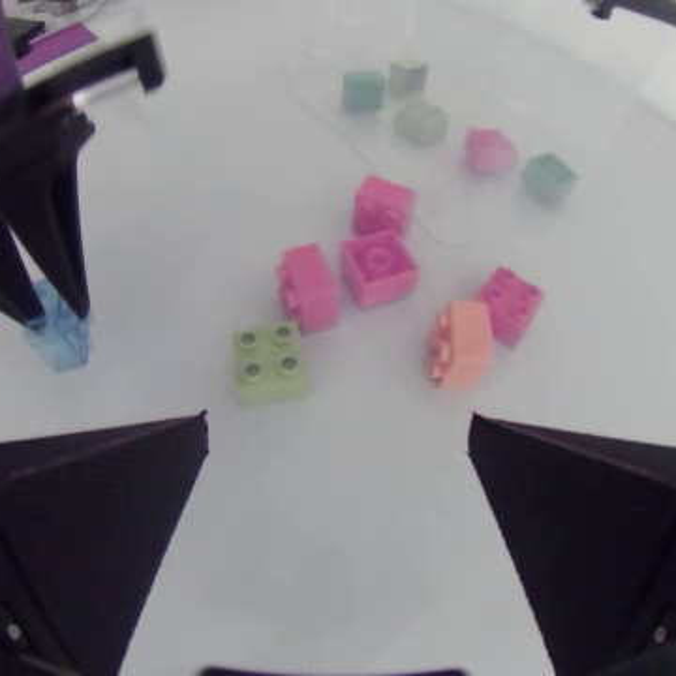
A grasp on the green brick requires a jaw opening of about three centimetres.
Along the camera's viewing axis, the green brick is nineteen centimetres out.
